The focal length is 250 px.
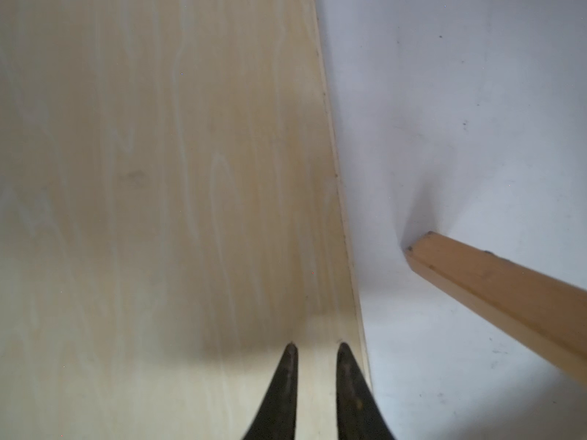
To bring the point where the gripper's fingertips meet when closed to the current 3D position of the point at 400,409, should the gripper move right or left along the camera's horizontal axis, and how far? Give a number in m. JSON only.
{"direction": "right", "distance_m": 0.047}

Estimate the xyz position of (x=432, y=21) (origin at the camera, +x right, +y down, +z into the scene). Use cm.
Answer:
(7.6, -10.1, 12.6)

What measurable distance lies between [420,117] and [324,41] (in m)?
0.062

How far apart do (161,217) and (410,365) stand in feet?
0.452

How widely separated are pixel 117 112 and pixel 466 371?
202 mm

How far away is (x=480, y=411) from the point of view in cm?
12.6

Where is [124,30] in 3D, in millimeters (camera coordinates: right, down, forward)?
(-69, -73, 107)

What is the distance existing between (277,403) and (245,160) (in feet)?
0.286

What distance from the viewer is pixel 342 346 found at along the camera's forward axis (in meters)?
0.091

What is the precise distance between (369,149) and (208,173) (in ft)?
0.259

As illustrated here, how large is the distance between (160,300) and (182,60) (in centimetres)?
9.7

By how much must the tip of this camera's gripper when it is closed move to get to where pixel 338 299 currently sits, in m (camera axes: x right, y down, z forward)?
(0.014, -0.012, 0.028)

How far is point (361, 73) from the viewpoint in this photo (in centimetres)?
12.4

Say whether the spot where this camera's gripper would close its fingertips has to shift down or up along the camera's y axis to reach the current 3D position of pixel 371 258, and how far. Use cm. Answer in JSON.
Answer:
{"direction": "up", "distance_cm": 3.0}

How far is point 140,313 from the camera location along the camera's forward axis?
111 millimetres

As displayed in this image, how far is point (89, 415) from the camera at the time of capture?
10.9 cm

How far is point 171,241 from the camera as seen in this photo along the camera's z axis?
0.112 meters

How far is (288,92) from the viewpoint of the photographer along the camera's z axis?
0.117 metres

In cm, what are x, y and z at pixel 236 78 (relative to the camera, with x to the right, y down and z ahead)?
(-2.5, -5.9, 11.2)

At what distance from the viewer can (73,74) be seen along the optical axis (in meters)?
0.107

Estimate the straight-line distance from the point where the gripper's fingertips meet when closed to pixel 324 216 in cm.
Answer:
5.7

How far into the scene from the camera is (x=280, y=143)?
11.7 cm
